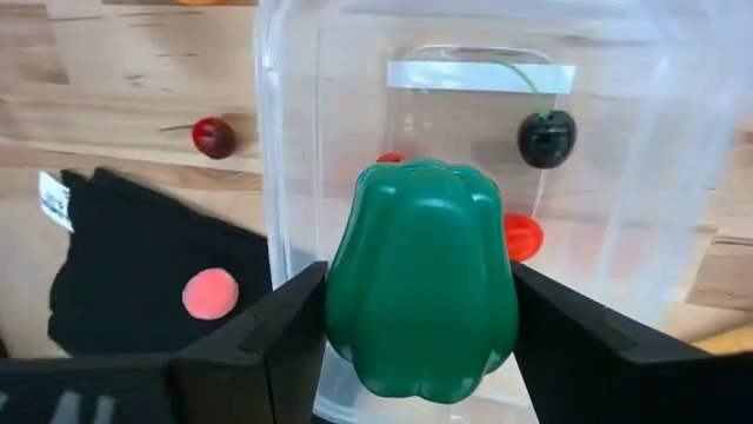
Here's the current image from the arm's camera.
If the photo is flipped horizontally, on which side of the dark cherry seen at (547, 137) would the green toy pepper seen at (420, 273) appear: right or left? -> right
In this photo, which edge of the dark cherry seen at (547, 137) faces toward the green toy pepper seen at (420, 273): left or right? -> left
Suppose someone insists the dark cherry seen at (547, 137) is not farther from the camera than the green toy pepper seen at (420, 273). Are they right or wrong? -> wrong
